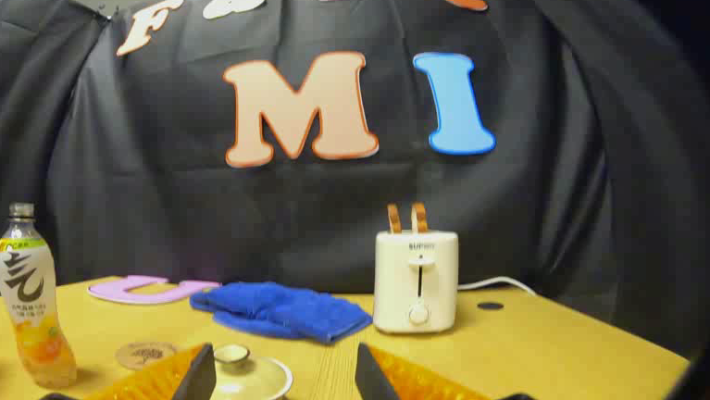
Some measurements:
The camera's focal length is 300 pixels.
Please report the distance between the lens and the round brown coaster at pixel (146, 355). Answer in a sentence.
Answer:
I'd say 26.6 cm.
Please report the distance between the lens and the toaster at pixel (416, 280). Answer in a sentence.
Answer:
I'd say 43.7 cm.
Please report the distance between the lens and point (333, 177). Answer in a sentence.
Answer:
I'd say 75.0 cm.
Please report the distance between the lens and the blue cloth at pixel (283, 311). Answer in a sentence.
Answer:
I'd say 47.1 cm.
Please report the distance between the lens and point (136, 118). Answer in a sentence.
Answer:
I'd say 75.3 cm.
Please report the distance between the lens and the cup at pixel (246, 390). Answer in a sentence.
Answer:
I'd say 16.2 cm.
Report the point-to-point distance between the cup at pixel (246, 390) and the toaster at pixel (416, 280). Answer in a sentence.
Answer:
That's roughly 32.4 cm.
